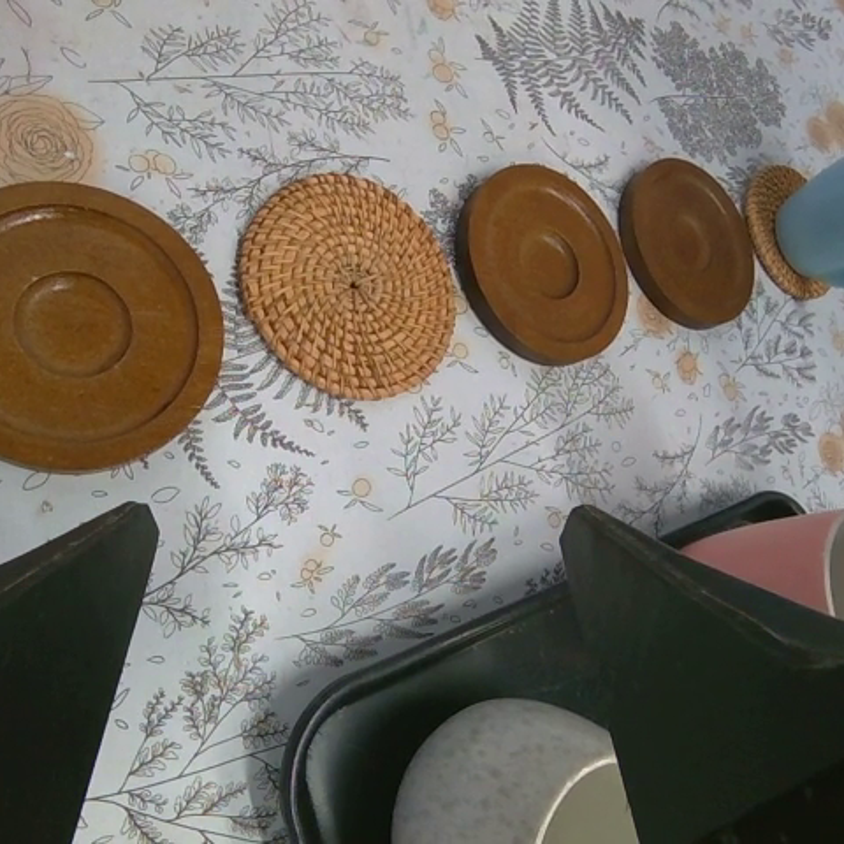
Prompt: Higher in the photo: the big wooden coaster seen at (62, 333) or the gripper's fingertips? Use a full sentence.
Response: The big wooden coaster seen at (62, 333) is higher in the photo.

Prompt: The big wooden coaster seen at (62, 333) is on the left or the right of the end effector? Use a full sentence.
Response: The big wooden coaster seen at (62, 333) lies to the gripper's left.

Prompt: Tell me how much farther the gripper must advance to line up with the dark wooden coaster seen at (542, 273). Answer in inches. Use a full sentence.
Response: The remaining forward travel before the fingers are even with the dark wooden coaster seen at (542, 273) is 8.4 inches.

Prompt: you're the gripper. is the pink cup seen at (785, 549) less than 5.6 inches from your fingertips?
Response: No

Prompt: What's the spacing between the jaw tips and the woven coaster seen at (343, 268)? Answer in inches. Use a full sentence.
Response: The distance from the fingertips to the woven coaster seen at (343, 268) is 7.3 inches.

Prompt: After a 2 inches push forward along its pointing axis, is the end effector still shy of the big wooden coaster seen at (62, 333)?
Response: Yes

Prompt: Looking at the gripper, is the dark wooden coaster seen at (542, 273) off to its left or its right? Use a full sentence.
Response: To line up with the dark wooden coaster seen at (542, 273), the gripper must shift right.

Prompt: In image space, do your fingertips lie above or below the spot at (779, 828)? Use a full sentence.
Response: The fingertips appear above the spot at (779, 828) in the image.

